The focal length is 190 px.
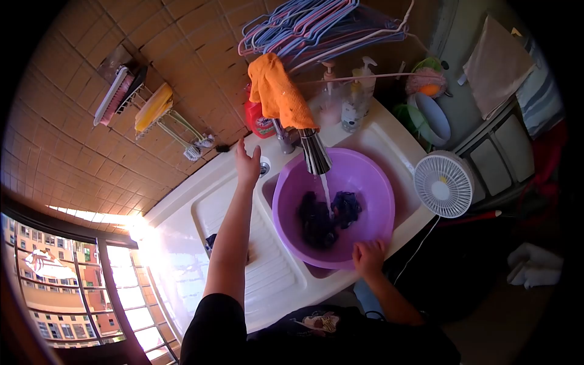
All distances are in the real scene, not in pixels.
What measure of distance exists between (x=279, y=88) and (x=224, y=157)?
18.67 inches

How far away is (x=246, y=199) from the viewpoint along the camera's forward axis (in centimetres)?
45.8

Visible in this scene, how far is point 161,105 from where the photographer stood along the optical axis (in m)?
0.310

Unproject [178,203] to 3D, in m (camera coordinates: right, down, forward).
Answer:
(-0.446, 0.063, 0.670)

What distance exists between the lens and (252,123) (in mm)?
561

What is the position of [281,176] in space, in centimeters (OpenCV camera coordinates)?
(-2.4, -3.6, 63.1)

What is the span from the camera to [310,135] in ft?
1.012

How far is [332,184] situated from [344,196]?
0.081m

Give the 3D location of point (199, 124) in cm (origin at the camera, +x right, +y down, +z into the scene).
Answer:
(-27.5, -19.4, 51.2)

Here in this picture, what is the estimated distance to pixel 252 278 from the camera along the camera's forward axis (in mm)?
579

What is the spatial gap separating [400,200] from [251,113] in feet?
2.005

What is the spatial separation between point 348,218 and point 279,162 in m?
0.342

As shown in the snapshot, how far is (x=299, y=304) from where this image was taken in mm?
507

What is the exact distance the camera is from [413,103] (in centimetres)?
60.4

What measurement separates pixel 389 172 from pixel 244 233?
0.548 m

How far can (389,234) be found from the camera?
53.7cm

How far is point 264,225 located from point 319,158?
1.215 feet

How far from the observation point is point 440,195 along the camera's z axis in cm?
41.7
